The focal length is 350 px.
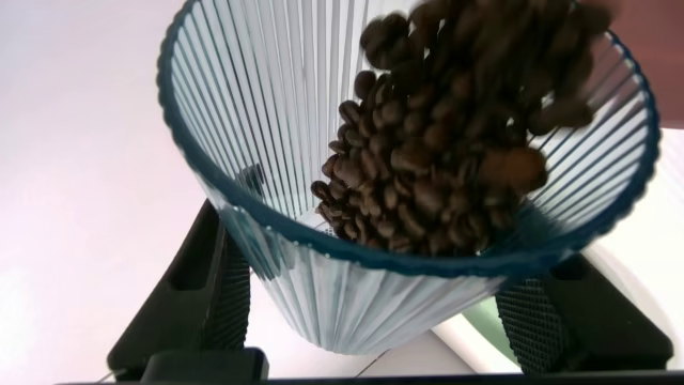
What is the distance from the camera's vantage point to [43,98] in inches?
11.65

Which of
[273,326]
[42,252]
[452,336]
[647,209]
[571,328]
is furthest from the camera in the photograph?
[452,336]

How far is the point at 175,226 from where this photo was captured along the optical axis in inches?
16.15

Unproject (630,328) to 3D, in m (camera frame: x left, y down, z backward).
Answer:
(-0.057, 0.027, -0.067)

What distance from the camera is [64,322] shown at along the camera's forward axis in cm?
40.9

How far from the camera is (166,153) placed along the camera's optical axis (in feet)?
1.184

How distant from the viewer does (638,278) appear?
0.222m

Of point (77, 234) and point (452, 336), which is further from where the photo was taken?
point (452, 336)

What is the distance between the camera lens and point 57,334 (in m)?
0.413

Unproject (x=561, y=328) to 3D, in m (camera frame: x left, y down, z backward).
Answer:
(-0.047, 0.028, -0.070)

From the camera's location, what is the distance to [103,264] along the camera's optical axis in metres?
0.395

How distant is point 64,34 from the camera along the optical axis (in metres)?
0.280

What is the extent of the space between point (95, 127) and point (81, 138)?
17mm

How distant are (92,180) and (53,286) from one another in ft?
0.470

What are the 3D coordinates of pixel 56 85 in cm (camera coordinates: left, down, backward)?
(24.0, -9.1, -29.4)

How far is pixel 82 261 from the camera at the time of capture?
383 mm

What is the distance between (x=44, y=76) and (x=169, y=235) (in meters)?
0.201

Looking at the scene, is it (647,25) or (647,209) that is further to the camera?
(647,209)

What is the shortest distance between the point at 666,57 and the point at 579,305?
9.2 cm

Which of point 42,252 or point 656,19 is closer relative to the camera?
point 656,19

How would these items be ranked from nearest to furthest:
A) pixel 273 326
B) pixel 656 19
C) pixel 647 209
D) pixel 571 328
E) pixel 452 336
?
1. pixel 571 328
2. pixel 656 19
3. pixel 647 209
4. pixel 273 326
5. pixel 452 336
